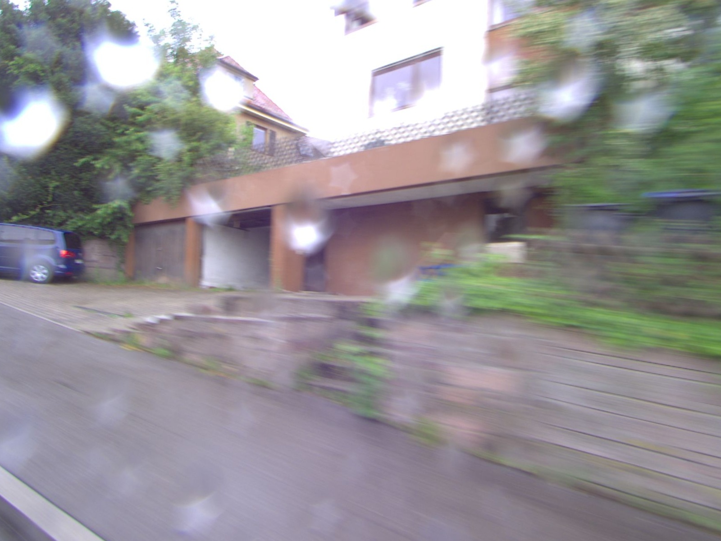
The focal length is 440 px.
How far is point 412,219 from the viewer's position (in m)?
11.3

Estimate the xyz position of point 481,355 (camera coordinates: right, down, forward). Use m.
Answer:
(0.99, 0.67, 3.70)

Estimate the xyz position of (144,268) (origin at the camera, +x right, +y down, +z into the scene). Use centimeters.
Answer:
(-759, -6, 1526)

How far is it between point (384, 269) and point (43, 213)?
11761mm

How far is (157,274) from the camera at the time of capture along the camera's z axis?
14.8 metres

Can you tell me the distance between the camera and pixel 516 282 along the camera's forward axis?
419cm

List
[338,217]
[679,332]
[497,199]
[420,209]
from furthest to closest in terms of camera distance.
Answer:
[338,217], [420,209], [497,199], [679,332]

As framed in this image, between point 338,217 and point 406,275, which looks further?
point 338,217

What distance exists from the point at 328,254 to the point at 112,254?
326 inches

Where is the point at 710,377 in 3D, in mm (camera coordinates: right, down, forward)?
(2311, 681, 3054)

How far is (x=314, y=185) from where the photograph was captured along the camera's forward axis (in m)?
10.8

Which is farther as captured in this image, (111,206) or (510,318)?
(111,206)

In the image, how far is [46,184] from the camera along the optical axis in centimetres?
1385

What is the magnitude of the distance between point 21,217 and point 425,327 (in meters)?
14.0

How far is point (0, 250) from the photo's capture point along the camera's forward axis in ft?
40.3

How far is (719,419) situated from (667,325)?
2.04 feet

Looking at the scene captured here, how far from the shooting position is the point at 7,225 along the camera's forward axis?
12502mm

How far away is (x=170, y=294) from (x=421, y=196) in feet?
23.1

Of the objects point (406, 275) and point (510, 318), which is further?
point (406, 275)

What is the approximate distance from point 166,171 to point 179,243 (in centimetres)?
249

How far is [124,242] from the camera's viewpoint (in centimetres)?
1561

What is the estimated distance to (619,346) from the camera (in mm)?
3262

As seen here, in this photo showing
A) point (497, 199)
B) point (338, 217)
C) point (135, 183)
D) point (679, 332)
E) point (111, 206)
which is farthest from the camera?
point (135, 183)
